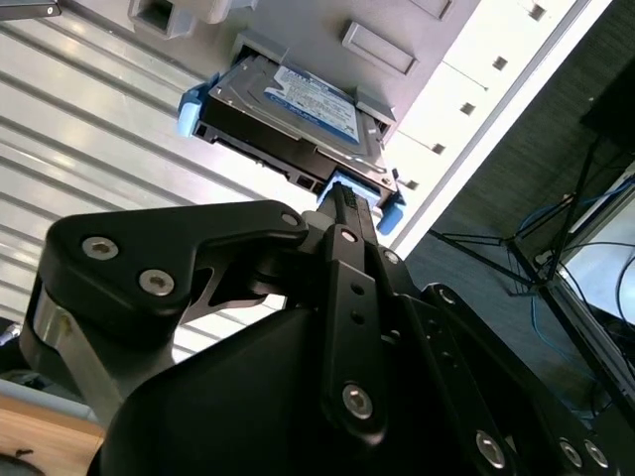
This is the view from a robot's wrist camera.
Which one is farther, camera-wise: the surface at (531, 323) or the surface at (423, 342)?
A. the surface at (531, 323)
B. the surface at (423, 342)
A. the surface at (531, 323)
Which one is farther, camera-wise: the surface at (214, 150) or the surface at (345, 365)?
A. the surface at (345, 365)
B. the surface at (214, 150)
B. the surface at (214, 150)
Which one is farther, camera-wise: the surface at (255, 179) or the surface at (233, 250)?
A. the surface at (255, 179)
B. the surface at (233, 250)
A. the surface at (255, 179)
